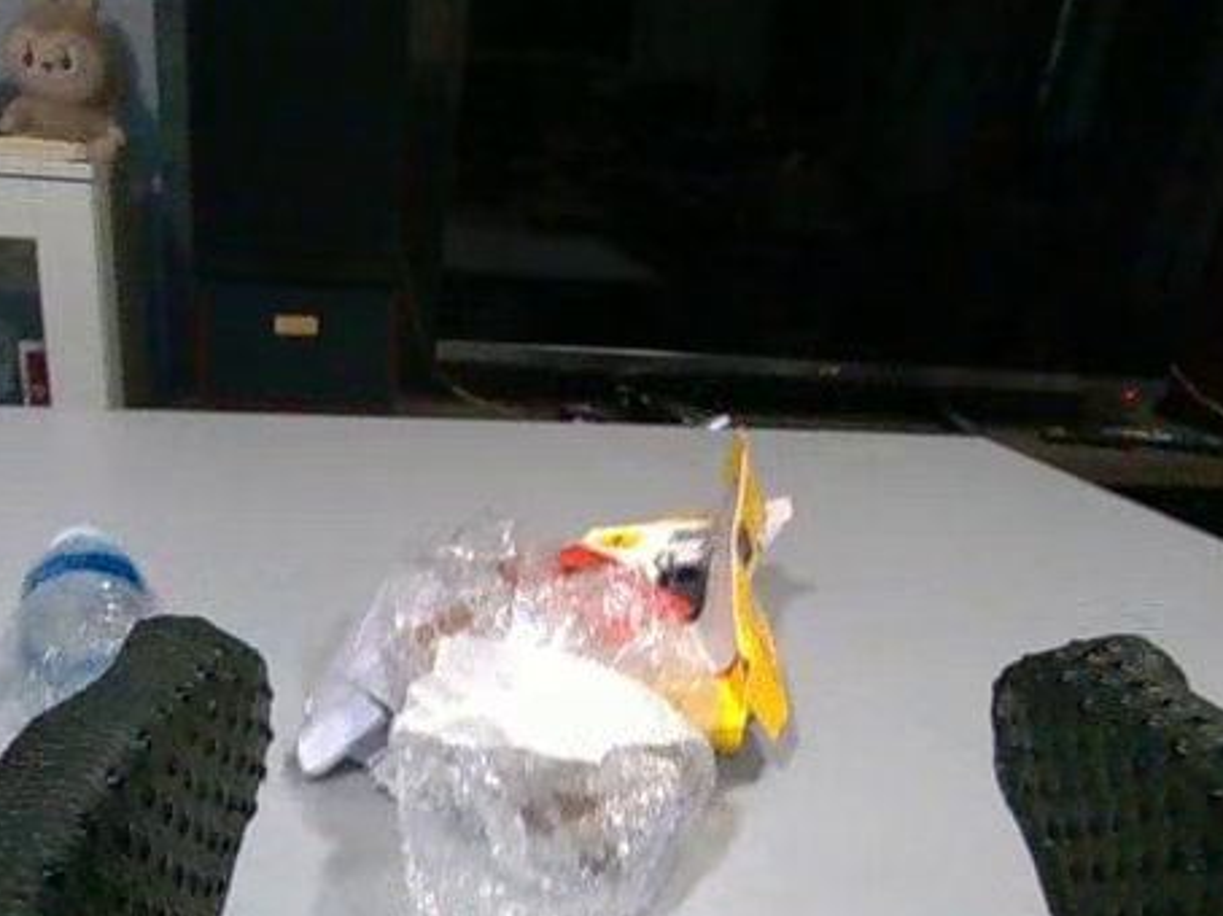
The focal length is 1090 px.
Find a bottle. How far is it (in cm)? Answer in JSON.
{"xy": [84, 594], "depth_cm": 40.7}
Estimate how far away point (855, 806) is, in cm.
38.3
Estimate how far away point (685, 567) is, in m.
0.507
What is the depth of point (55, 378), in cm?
119.9
